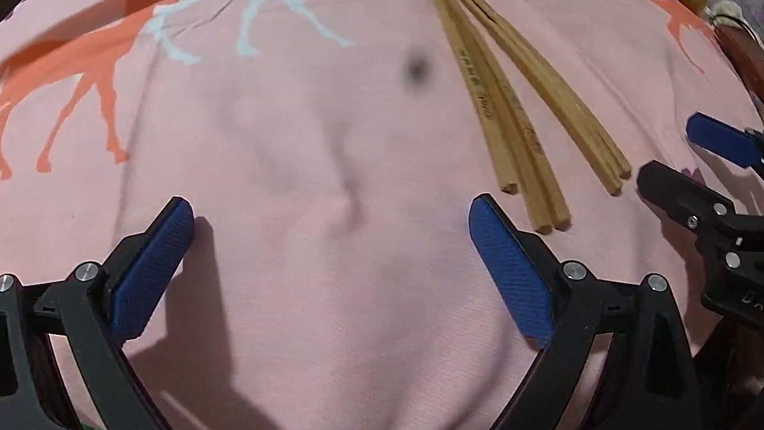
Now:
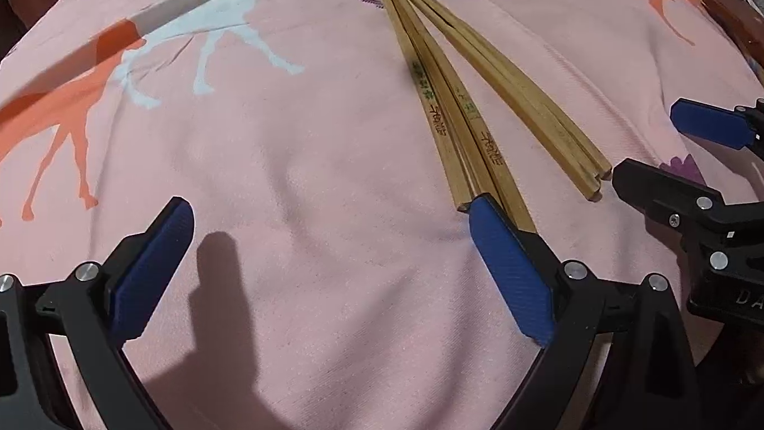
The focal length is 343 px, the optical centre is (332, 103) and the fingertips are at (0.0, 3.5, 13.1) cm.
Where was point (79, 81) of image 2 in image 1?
[106, 32]
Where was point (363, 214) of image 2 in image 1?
[420, 188]
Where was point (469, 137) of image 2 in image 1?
[513, 126]
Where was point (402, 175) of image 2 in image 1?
[453, 155]
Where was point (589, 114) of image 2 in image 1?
[615, 119]
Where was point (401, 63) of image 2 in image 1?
[447, 49]
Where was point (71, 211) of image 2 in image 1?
[97, 166]
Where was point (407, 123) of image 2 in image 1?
[455, 107]
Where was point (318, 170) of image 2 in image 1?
[373, 144]
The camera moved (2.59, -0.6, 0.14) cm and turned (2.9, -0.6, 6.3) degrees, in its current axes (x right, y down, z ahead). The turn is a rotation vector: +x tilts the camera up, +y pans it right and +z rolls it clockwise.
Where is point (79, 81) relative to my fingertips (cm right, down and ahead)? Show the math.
In image 1: (106, 32)
Lens distortion: too large to triangulate
Depth by eye ~ 21.0 cm
Right of the camera ~ -19.3 cm
Down from the camera ~ -1.7 cm
Offset = (right, down, depth) - fingertips = (-19.3, -1.7, 21.0) - (0.0, 3.5, 13.1) = (-19.3, -5.2, 7.9) cm
Between the fingers? no
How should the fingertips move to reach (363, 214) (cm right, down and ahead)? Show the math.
In image 1: (420, 188)
Lens distortion: small
With the camera's turn undone = (420, 188) rotated by (-2.9, 0.6, -6.3) degrees = (435, 196)
Shift in x = 435 - 363 = 72 px
Pixels from centre = 435 - 332 = 103 px
Depth = (focal length * move right - pixels from centre * move ahead) / shift = (343 * 2.59 - 103 * 0.14) / 72 = (888.37 - 14.42) / 72 = 873.95 / 72 = 12.1 cm
Right of the camera ~ 1.1 cm
Down from the camera ~ 4.1 cm
Offset = (right, down, depth) - fingertips = (1.1, 4.1, 12.1) - (0.0, 3.5, 13.1) = (1.1, 0.6, -1.0) cm
Between the fingers? yes
